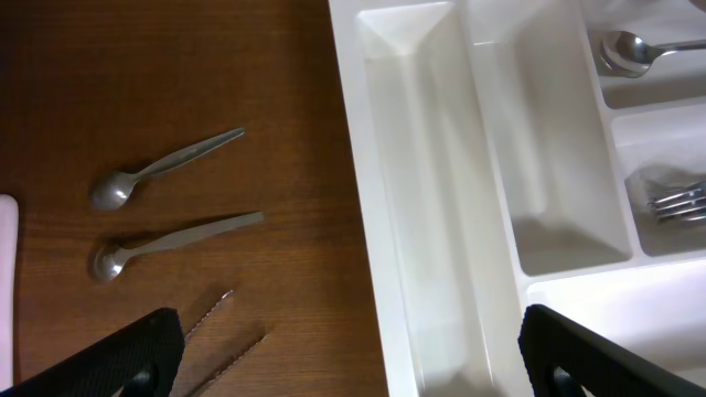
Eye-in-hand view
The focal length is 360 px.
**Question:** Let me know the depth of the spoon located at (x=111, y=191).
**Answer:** I'd say 26.9 cm.

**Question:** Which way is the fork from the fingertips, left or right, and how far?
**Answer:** From here, 25.3 cm right.

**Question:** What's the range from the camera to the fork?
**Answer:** Roughly 27.5 cm.

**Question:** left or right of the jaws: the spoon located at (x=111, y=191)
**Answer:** Going by the photo, left.

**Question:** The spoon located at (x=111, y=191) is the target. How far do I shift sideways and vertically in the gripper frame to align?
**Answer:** Move the gripper 18.3 cm left and 4.1 cm down.

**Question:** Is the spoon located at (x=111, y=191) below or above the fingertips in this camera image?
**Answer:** The spoon located at (x=111, y=191) appears above the fingertips in the camera image.

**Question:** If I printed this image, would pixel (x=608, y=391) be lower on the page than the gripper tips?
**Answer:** Yes.

